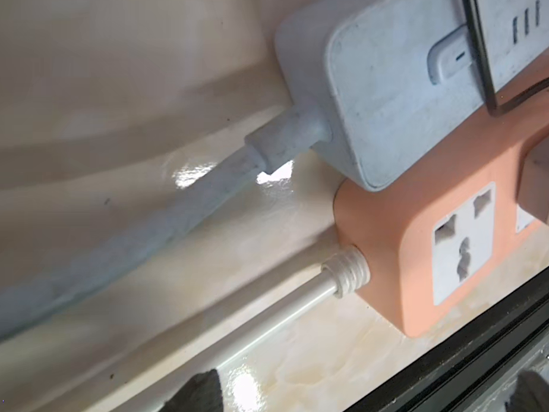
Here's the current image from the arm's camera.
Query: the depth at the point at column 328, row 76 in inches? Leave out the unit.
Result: 3.2
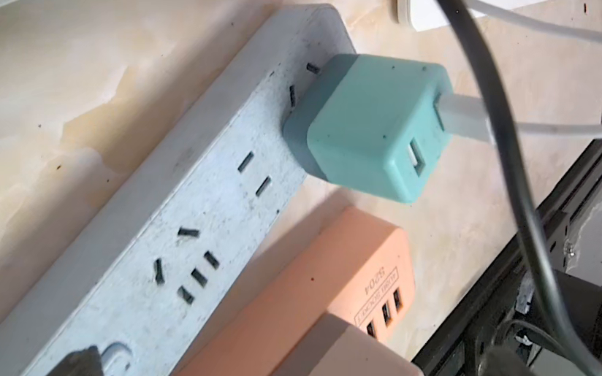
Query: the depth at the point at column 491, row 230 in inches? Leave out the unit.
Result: 16.1
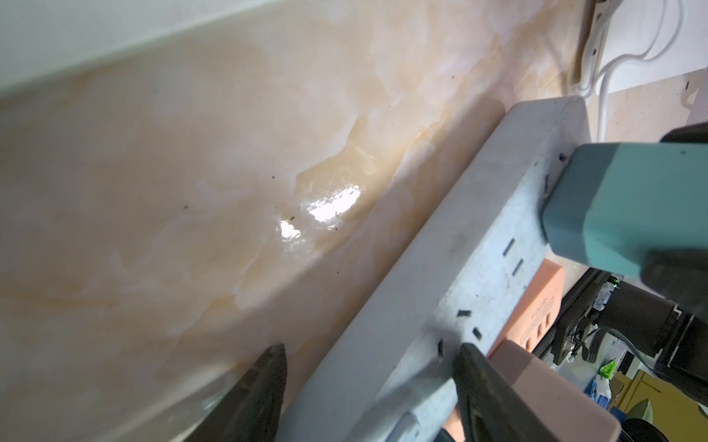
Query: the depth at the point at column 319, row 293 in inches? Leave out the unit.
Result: 3.9
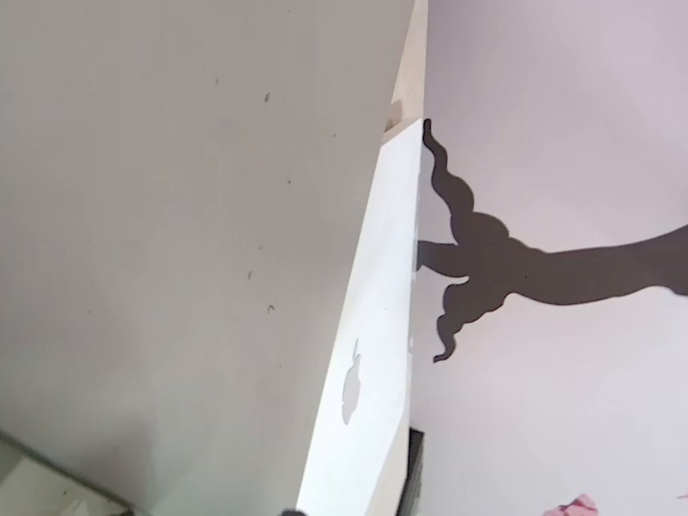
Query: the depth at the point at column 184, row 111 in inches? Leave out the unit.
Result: 3.9
